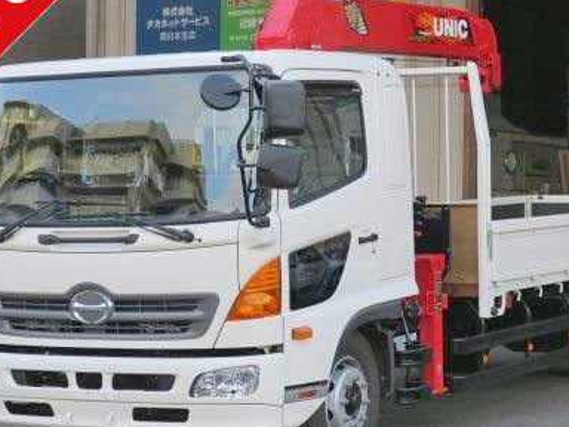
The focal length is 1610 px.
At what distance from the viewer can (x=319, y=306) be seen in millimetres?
10340

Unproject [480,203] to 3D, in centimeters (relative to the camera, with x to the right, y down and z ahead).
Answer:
(144, -7, 1183)

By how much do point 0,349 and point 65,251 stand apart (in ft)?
3.12

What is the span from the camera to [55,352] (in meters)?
10.4

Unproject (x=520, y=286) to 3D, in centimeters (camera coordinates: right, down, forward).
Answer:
(183, 57, 1241)

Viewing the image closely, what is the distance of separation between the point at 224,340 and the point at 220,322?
11cm

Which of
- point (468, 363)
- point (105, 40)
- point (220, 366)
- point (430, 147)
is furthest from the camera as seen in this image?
point (105, 40)

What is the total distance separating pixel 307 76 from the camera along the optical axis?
34.7ft

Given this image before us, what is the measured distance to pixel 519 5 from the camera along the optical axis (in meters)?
30.2

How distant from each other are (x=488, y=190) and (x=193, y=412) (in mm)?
3146

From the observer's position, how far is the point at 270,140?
10.00 meters

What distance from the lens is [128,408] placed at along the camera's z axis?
1008 cm

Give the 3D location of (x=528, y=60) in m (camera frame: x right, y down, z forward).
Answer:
(4.64, -2.92, 30.68)

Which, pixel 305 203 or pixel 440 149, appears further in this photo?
pixel 440 149

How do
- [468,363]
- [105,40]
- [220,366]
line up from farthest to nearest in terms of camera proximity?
[105,40] → [468,363] → [220,366]

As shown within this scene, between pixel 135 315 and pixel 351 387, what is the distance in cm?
169

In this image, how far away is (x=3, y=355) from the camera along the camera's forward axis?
10495mm

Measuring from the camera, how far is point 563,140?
29.9 m

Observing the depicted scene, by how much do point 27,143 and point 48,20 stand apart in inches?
710

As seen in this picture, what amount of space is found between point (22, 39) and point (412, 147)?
1585 centimetres

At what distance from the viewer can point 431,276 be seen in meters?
11.7

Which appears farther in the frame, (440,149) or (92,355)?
(440,149)

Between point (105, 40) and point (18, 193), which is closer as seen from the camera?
point (18, 193)
